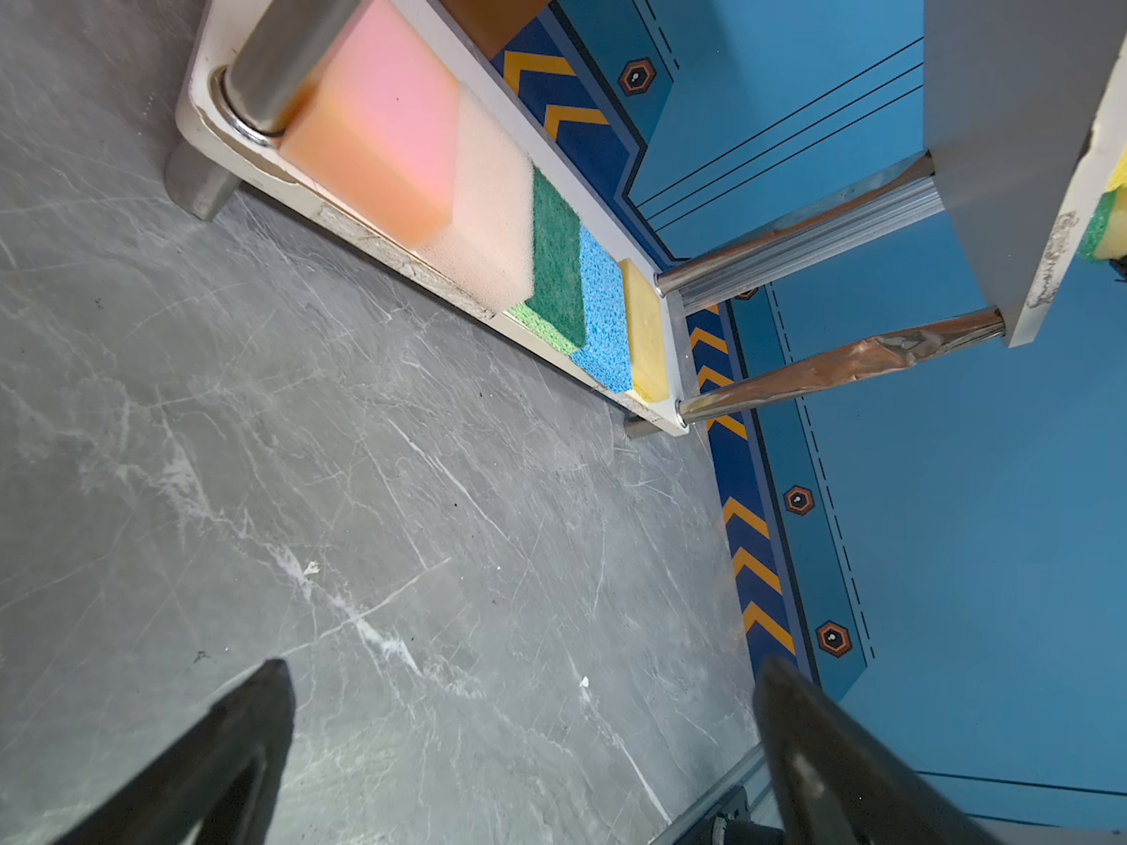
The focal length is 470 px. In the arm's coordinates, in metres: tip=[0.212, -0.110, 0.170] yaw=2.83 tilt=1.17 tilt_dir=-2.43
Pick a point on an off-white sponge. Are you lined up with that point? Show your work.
Off-white sponge: at (480, 251)
Where the gripper would land if lowered vertically: (195, 674)
Error right in the picture ≈ 0.054 m
Error up in the picture ≈ 0.188 m
Picture right, in the arm's axes = (cos(yaw), sin(yaw)) = (cos(2.83), sin(2.83)) = (-0.952, 0.307)
Picture up, in the arm's axes = (-sin(yaw), cos(yaw)) = (-0.307, -0.952)
Move = error right * picture right + error up * picture up = 0.054 * (-0.952, 0.307) + 0.188 * (-0.307, -0.952) = (-0.109, -0.162) m
Target = tip + move = (0.212, -0.110) + (-0.109, -0.162) = (0.103, -0.272) m
Length of the move = sqrt((-0.109)^2 + (-0.162)^2) = 0.195 m
Lined up (within 0.02 m)? 0.195 >= 0.02, so no
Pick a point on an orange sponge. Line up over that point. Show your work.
Orange sponge: at (368, 139)
Where the gripper would land if lowered vertically: (195, 674)
Error right in the picture ≈ -0.019 m (measured parallel to the ground, though from here the point appears right of the landing spot)
Error up in the picture ≈ 0.188 m
Picture right, in the arm's axes = (cos(yaw), sin(yaw)) = (cos(2.83), sin(2.83)) = (-0.952, 0.307)
Picture up, in the arm's axes = (-sin(yaw), cos(yaw)) = (-0.307, -0.952)
Move = error right * picture right + error up * picture up = -0.019 * (-0.952, 0.307) + 0.188 * (-0.307, -0.952) = (-0.040, -0.185) m
Target = tip + move = (0.212, -0.110) + (-0.040, -0.185) = (0.172, -0.295) m
Length of the move = sqrt((-0.040)^2 + (-0.185)^2) = 0.189 m
Lined up before the move (within 0.02 m)? 0.189 >= 0.02, so no
